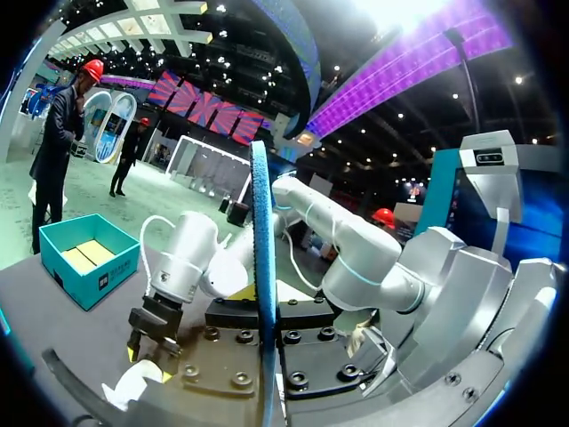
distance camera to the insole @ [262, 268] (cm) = 8.3
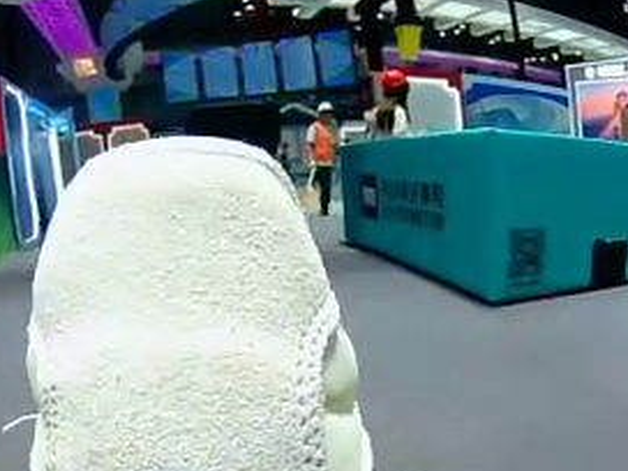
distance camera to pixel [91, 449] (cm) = 7.2
